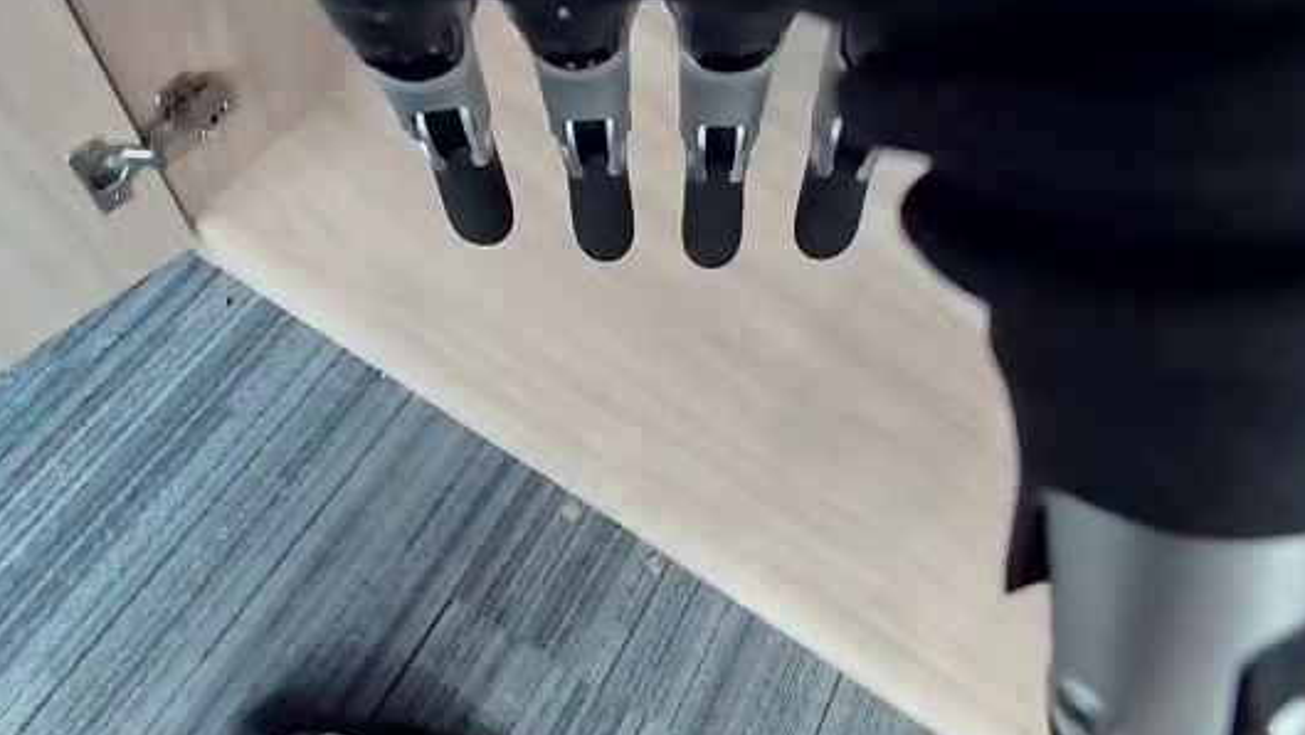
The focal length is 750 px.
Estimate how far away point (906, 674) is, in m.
0.607
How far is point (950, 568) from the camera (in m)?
0.625
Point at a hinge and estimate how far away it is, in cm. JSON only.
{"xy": [146, 146], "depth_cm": 44.3}
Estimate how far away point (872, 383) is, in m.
0.651
